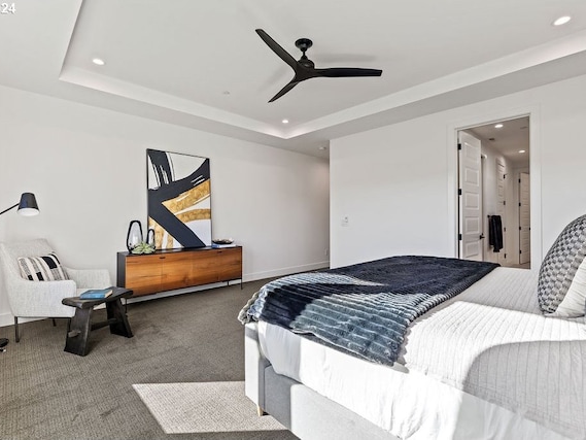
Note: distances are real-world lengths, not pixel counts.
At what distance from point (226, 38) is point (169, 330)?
2859 millimetres

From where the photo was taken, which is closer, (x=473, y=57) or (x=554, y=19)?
(x=554, y=19)

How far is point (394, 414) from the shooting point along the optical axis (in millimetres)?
1160

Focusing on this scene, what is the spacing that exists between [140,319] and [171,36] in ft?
9.58

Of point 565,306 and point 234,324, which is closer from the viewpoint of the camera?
point 565,306

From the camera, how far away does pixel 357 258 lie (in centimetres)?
519

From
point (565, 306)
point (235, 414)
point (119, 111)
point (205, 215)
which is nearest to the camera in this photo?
point (565, 306)

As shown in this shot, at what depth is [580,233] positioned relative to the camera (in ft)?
4.52

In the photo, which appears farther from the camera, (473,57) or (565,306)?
(473,57)

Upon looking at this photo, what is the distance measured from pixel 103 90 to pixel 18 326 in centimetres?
261

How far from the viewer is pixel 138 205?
444 cm

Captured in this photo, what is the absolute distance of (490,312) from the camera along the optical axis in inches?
52.2

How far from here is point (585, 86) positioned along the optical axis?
320 centimetres

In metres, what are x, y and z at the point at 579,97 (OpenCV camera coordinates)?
(2.99, -1.28, 3.23)

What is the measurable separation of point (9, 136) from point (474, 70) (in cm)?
513

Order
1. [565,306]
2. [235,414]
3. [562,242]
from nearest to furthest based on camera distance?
[565,306] < [562,242] < [235,414]

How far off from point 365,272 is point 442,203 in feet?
8.62

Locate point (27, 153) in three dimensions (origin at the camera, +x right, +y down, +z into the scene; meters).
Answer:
(-3.02, -0.76, 3.62)

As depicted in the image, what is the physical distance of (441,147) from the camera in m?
4.25

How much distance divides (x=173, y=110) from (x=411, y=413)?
423 centimetres

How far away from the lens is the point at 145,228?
4.48 meters

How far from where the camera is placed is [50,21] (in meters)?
2.39

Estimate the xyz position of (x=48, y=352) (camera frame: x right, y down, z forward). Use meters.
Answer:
(-2.06, 1.12, 2.69)
